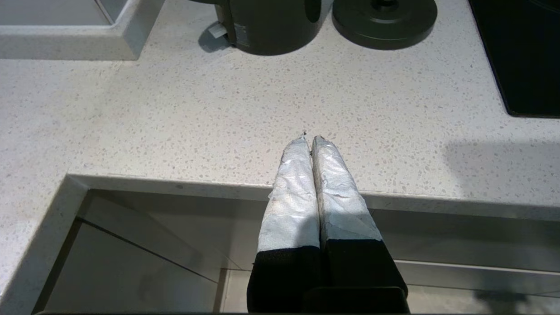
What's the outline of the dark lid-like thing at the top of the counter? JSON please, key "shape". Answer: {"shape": "round"}
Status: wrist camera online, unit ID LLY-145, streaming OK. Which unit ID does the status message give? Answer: LLY-145
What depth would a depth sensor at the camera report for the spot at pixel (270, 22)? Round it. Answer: Around 0.34 m.
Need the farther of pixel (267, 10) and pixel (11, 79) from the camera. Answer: Pixel (11, 79).
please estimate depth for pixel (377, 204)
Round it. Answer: Around 0.30 m.
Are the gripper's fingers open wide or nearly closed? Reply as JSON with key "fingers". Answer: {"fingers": "nearly closed"}
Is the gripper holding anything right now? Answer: No, the gripper isn't holding anything.
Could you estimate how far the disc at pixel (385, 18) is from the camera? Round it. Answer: Around 0.38 m.
